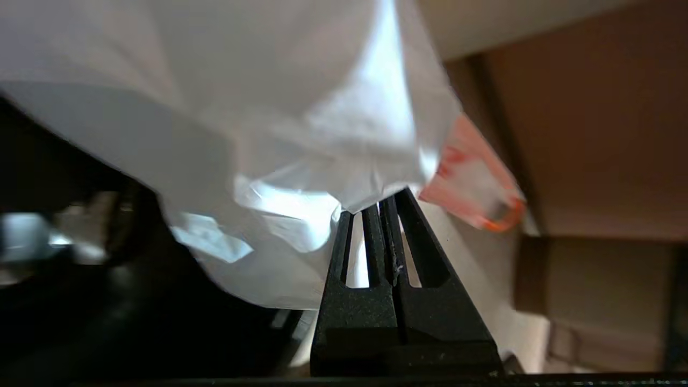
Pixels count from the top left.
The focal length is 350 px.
Give the depth of point column 479, row 285 relative to the camera. Use metres. Answer: 0.933 m.
Could you estimate how far point column 451, row 228 is from the camera, in metres? Answer: 0.847 m.
Can you measure point column 479, row 285 to point column 451, row 228, in metres? Answer: 0.210 m.
